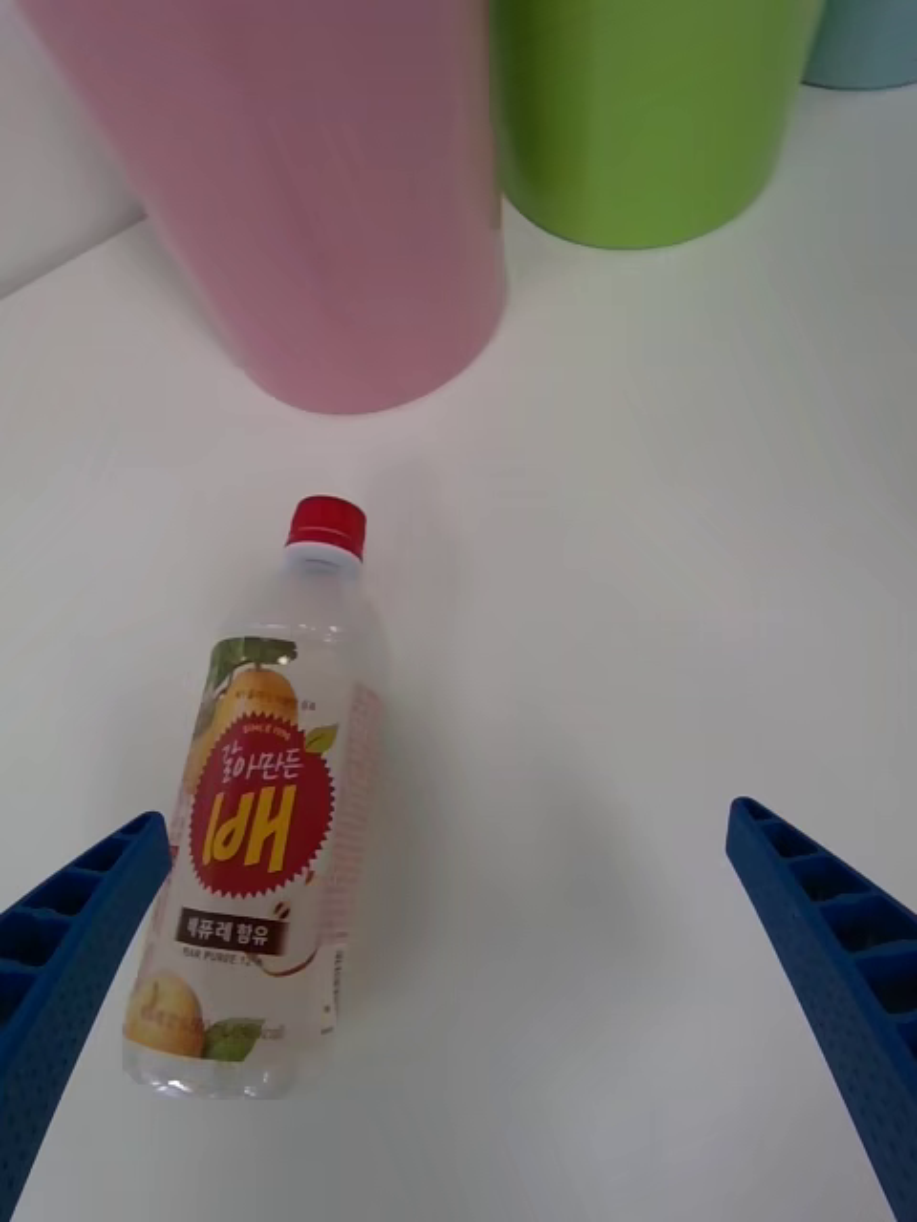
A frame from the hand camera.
Q1. If the robot kept only the right half of the image, would the red cap at column 314, row 520 still be visible?
A1. No

Q2. If this photo were flipped left-to-right, on which side would the red cap at column 314, row 520 appear, left or right?
A2. Right

Q3. To group a napkin with the bottle at column 243, row 957, which side of the photo, left or right, should it be placed on?
A3. Left

